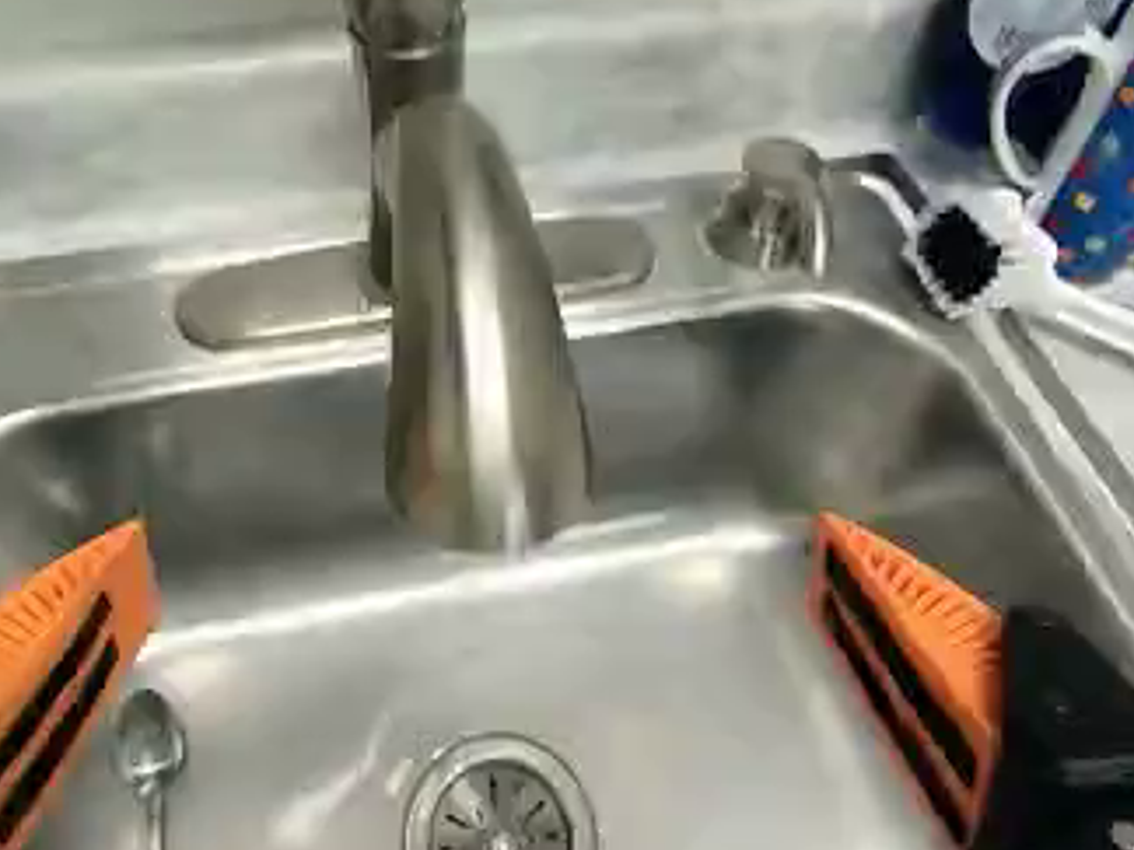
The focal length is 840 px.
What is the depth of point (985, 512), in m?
0.440
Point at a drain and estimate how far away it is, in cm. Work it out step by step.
Pixel: (498, 827)
Edge pixels: (404, 846), (596, 846)
Apparent size = 596 - 404 = 192 px
True size ~ 11.7 cm
Depth = focal length * true size / apparent size = 840 * 11.7 / 192 = 51.2 cm
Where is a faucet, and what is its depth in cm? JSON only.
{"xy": [484, 397], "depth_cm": 19.7}
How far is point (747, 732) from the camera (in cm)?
53.9
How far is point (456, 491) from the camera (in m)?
0.197
